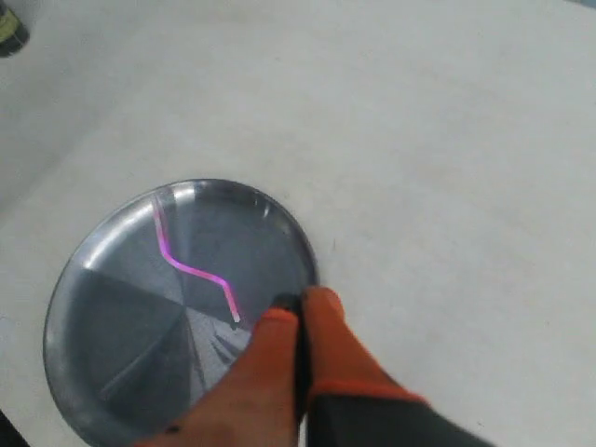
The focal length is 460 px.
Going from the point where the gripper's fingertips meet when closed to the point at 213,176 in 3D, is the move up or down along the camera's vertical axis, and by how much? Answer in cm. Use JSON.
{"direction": "up", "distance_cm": 6.5}

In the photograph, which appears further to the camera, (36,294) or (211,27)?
(211,27)

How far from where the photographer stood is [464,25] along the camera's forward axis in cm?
56.6

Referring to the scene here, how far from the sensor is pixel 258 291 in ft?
1.426

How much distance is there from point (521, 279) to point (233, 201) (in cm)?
28.3

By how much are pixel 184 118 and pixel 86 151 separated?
0.129 metres

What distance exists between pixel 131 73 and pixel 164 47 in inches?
2.30

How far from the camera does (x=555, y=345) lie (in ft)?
1.222

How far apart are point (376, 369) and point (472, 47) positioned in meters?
0.547

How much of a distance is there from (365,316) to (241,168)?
21.6 cm

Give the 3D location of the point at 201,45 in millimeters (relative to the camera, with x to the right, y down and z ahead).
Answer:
(-132, -220, 636)

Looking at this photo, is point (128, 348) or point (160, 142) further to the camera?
point (160, 142)

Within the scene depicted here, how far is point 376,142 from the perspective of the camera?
0.502 meters

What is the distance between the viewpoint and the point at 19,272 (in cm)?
50.0

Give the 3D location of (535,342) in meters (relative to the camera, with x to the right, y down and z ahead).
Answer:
(0.194, 0.112, 0.376)

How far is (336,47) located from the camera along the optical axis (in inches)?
23.09

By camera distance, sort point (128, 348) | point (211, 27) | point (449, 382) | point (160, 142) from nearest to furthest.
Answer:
point (449, 382) → point (128, 348) → point (160, 142) → point (211, 27)

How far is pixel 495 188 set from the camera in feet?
1.476

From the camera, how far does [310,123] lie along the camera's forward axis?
20.95 inches

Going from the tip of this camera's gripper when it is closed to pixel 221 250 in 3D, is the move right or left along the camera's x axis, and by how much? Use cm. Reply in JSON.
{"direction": "left", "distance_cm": 7.8}

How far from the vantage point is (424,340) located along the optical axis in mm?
392

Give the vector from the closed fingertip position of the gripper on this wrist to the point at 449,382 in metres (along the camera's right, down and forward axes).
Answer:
(0.121, 0.110, 0.252)

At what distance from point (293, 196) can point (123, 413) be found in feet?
0.833

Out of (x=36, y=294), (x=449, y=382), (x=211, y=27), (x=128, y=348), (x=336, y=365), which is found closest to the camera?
(x=336, y=365)

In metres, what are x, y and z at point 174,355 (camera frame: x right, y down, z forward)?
(-0.111, 0.136, 0.416)

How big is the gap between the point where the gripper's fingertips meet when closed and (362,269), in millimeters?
319

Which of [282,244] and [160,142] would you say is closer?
[282,244]
